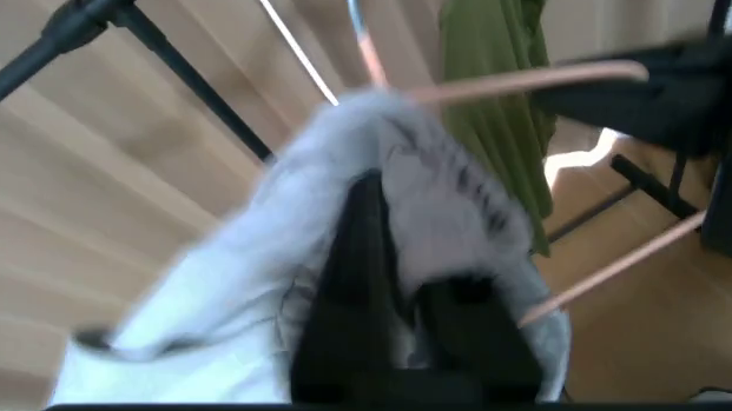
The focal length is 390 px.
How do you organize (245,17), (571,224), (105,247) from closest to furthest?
(245,17) < (105,247) < (571,224)

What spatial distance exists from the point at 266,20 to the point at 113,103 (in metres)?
0.292

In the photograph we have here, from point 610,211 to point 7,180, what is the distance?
1461 millimetres

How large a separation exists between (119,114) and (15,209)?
0.286 metres

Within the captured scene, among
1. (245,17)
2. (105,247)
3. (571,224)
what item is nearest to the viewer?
(245,17)

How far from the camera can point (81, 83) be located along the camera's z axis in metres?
0.595

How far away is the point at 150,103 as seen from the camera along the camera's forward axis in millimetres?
648

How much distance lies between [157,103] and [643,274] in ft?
4.032

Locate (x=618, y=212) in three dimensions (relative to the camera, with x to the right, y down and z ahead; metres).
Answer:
(0.759, 0.022, 1.144)

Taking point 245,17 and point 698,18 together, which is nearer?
point 245,17

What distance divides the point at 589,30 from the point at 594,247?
615 millimetres

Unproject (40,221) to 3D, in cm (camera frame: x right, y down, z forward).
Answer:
(-63.5, 3.2, 73.6)

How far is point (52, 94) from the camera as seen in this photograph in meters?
0.592

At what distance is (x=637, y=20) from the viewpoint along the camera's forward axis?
860 millimetres

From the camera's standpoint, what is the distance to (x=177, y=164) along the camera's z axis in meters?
0.750

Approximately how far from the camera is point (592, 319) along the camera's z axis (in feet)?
3.381

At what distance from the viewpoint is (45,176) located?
0.678 m

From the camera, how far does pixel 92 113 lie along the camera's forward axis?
24.86 inches

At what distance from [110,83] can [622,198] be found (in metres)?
1.327

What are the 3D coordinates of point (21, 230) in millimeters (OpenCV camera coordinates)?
(-670, 48, 734)

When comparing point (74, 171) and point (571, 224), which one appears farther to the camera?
point (571, 224)

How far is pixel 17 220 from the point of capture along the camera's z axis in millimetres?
717
